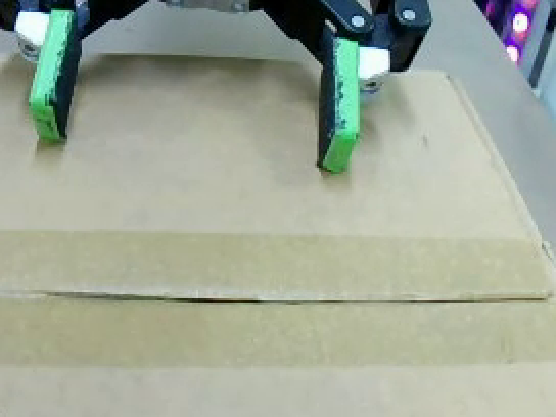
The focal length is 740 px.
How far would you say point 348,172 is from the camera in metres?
0.239

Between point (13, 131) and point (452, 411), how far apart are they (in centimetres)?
16.2

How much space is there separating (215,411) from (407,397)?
4.7cm

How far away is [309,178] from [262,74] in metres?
0.063

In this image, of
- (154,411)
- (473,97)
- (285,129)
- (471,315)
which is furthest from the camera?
(473,97)

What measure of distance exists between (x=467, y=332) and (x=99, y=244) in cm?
10.3

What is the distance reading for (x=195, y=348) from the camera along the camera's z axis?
0.178m

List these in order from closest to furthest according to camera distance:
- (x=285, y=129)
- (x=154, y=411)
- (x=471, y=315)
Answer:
(x=154, y=411) < (x=471, y=315) < (x=285, y=129)

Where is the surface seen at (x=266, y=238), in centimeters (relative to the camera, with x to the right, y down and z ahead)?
(-0.3, 0.8, 21.1)

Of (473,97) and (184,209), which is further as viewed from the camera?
(473,97)

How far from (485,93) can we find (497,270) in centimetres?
31.4

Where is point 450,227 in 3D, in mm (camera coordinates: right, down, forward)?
(53, 5, 223)

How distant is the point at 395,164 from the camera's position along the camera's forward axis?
0.803 feet

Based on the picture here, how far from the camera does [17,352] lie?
0.554 feet

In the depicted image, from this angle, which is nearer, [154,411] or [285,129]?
[154,411]

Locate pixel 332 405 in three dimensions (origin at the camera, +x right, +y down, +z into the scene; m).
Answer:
(0.014, 0.046, 0.171)

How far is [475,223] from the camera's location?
8.91 inches

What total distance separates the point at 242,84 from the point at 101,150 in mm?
64

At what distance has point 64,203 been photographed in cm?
21.1

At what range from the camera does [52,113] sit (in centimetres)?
21.7

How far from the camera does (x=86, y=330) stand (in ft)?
0.581

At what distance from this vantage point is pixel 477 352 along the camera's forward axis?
0.617ft

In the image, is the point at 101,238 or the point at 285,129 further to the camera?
the point at 285,129
